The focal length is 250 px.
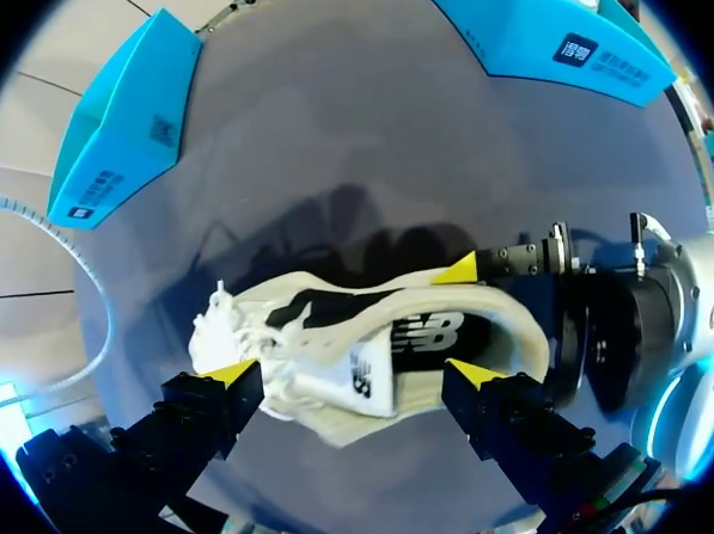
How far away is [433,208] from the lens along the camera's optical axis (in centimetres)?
21.2

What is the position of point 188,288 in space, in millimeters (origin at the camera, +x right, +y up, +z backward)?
(-206, -26, -259)

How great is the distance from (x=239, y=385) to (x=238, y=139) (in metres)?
0.271

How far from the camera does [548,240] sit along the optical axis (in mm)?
127

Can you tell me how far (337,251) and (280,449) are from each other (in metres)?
0.251

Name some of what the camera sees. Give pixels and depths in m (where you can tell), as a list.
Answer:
- tongue [362, 382]
- insole [434, 331]: 0.177 m

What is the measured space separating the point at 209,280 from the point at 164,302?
0.334 feet

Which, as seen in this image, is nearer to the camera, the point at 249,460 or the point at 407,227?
the point at 407,227

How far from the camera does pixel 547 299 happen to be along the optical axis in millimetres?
192

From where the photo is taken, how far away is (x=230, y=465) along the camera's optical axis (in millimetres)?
258

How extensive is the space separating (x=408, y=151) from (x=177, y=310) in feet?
1.073

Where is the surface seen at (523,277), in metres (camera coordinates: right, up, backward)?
(0.153, -0.010, -0.197)

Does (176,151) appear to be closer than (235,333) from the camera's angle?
No

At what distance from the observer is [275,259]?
9.36 inches

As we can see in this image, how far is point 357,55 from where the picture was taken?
221 millimetres

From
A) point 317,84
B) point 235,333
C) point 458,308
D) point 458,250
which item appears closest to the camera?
point 458,308

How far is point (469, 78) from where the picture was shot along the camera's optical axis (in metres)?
0.201

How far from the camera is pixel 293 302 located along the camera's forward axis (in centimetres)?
18.1
